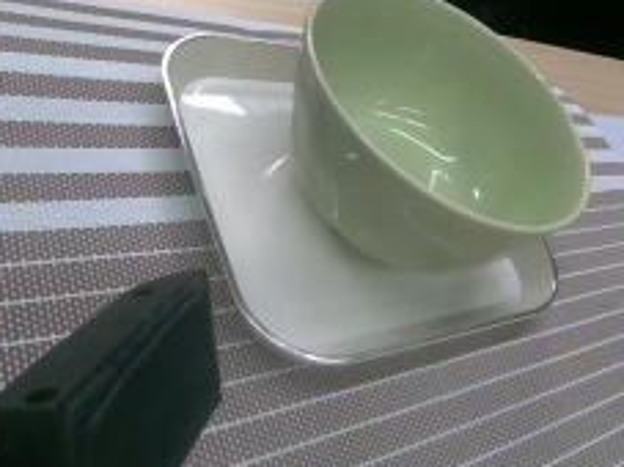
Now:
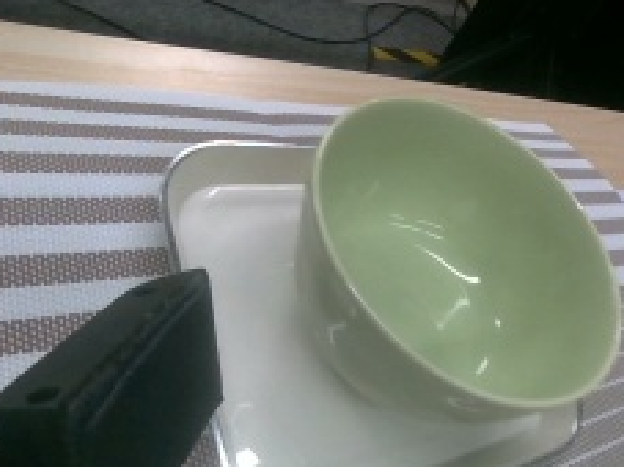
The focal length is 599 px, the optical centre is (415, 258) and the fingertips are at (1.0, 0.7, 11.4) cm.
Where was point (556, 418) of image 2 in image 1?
[532, 283]
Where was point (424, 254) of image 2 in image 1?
[404, 138]
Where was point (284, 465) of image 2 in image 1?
[292, 309]
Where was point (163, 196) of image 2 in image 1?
[163, 81]
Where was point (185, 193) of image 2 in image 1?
[183, 80]
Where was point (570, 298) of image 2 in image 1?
[543, 169]
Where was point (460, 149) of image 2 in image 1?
[437, 35]
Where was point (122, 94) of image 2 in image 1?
[116, 4]
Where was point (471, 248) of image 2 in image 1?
[449, 131]
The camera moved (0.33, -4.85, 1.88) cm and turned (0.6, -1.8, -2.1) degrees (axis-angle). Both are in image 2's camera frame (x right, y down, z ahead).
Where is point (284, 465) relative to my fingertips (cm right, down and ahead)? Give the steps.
Same point in image 1: (292, 309)
Lens distortion: small
With the camera's turn undone = (292, 309) rotated by (-0.6, 1.8, 2.1) degrees = (309, 311)
Parallax in y = 311 - 465 = -154 px
Pixels from centre = 311 - 258 = 53 px
Depth = (focal length * move down - pixels from centre * move ahead) / parallax = (599 * (-4.85) - 53 * 1.88) / (-154) = (-2905.15 - 99.64) / (-154) = -3004.79 / (-154) = 19.5 cm
Right of the camera = (x - centre x) * depth / focal length = (284 - 415) * 19.5 / 599 = -4.3 cm
Down from the camera = (y - centre y) * depth / focal length = (465 - 258) * 19.5 / 599 = 6.7 cm
Offset = (right, down, depth) - fingertips = (-4.3, 6.7, 19.5) - (1.0, 0.7, 11.4) = (-5.3, 6.0, 8.1) cm
If I closed now, would that point be between the fingertips? no
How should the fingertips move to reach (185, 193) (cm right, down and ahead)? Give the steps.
Same point in image 1: (183, 80)
Lens distortion: small
With the camera's turn undone = (183, 80) rotated by (-0.6, 1.8, 2.1) degrees = (211, 81)
Parallax in y = 81 - 193 = -112 px
Pixels from centre = 81 - 258 = -177 px
Depth = (focal length * move down - pixels from centre * move ahead) / parallax = (599 * (-4.85) - (-177) * 1.88) / (-112) = (-2905.15 - (-332.76)) / (-112) = -2572.39 / (-112) = 23.0 cm
Right of the camera = (x - centre x) * depth / focal length = (185 - 415) * 23.0 / 599 = -8.8 cm
Down from the camera = (y - centre y) * depth / focal length = (193 - 258) * 23.0 / 599 = -2.5 cm
Offset = (right, down, depth) - fingertips = (-8.8, -2.5, 23.0) - (1.0, 0.7, 11.4) = (-9.8, -3.2, 11.6) cm
If I closed now, would that point be between the fingertips? no
